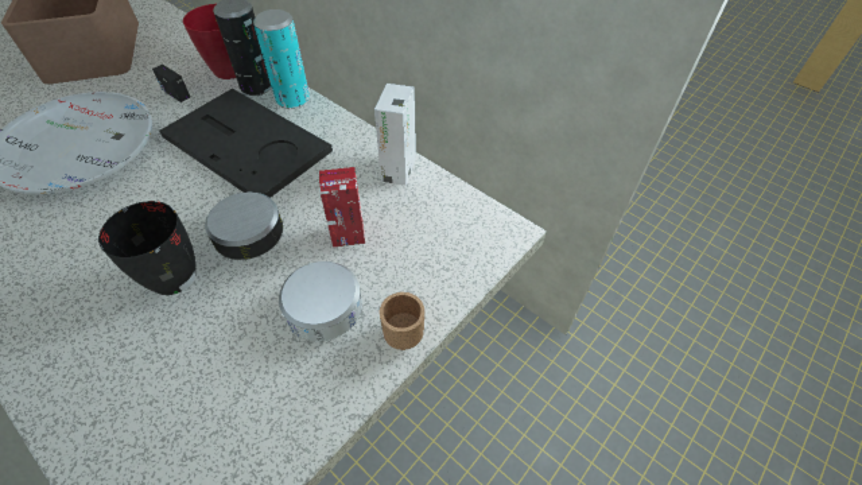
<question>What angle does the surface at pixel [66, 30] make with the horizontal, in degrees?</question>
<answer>90</answer>
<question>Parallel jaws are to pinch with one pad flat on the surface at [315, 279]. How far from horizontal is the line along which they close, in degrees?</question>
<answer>90</answer>
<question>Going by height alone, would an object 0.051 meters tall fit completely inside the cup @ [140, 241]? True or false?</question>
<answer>true</answer>
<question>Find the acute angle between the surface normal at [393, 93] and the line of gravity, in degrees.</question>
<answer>0</answer>
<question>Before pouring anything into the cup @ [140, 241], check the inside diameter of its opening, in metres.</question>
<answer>0.074</answer>
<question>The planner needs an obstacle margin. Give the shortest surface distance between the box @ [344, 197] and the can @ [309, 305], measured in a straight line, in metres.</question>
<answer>0.042</answer>
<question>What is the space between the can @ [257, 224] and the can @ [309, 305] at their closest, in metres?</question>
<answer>0.065</answer>
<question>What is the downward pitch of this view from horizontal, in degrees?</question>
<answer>52</answer>
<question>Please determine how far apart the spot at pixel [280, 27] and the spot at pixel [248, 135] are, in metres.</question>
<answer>0.155</answer>
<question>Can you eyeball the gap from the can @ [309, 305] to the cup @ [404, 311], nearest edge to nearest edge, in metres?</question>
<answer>0.028</answer>
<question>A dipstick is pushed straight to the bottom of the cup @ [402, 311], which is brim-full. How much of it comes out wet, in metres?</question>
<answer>0.035</answer>
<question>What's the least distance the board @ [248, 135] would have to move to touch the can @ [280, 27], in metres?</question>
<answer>0.022</answer>
